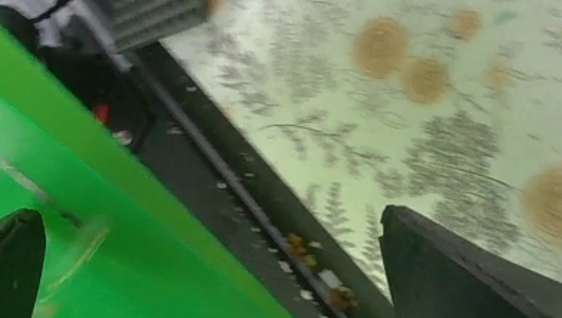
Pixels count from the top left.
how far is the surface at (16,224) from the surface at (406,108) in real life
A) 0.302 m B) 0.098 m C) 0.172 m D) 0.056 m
A
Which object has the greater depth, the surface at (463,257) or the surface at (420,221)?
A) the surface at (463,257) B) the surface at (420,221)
B
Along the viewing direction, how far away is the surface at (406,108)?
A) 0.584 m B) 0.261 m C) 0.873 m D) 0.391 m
D
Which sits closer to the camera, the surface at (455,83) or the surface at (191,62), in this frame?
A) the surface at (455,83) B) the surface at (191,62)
A
